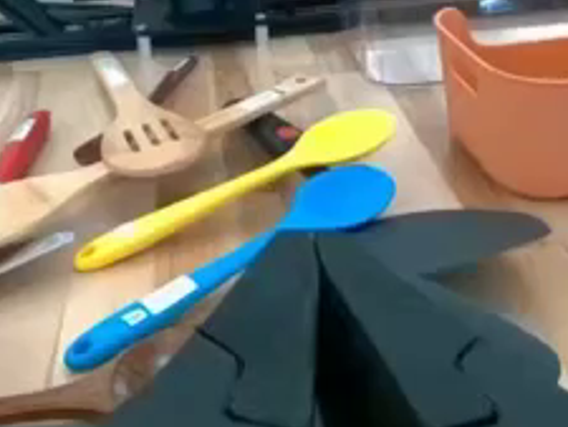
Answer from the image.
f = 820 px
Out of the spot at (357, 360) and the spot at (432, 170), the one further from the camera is the spot at (432, 170).
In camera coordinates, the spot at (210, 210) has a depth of 45.7 centimeters.
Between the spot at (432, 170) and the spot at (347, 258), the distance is 43.1 centimeters.
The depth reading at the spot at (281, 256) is 9.6 centimeters.
